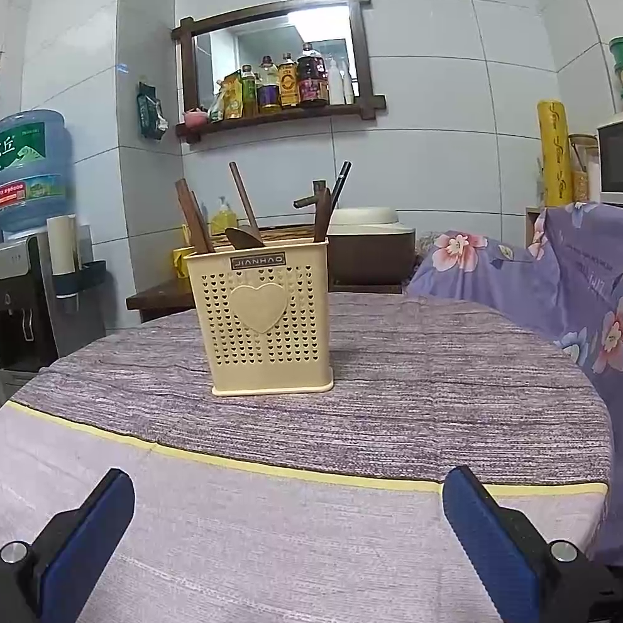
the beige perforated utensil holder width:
5.1 inches
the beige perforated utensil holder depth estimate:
14.7 inches
